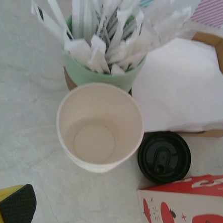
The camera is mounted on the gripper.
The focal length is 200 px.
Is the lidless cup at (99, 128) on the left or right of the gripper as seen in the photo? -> Easy: left.
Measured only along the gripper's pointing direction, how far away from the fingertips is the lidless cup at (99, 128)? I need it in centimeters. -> Roughly 19.8 cm ahead of the tips.
